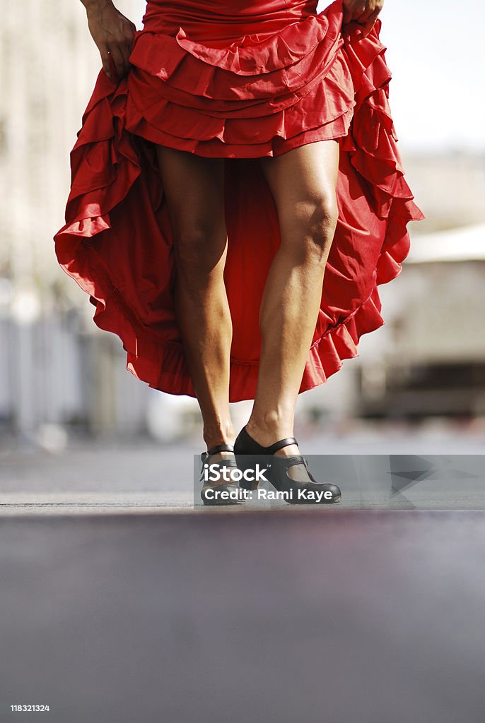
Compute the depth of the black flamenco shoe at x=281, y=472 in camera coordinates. About 235.7 cm.
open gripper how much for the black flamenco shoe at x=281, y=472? About 8.9 cm.
